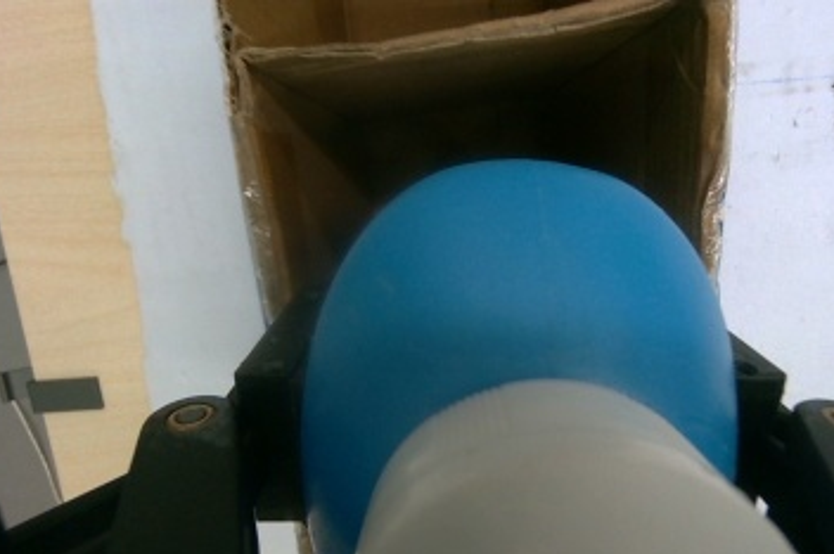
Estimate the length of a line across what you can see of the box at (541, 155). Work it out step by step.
Physical size ≈ 10.1 cm
Edge pixels: (240, 155), (726, 155)
Apparent size = 726 - 240 = 486 px
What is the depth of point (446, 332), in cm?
6.9
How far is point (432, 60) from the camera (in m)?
0.115
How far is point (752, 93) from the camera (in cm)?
25.6
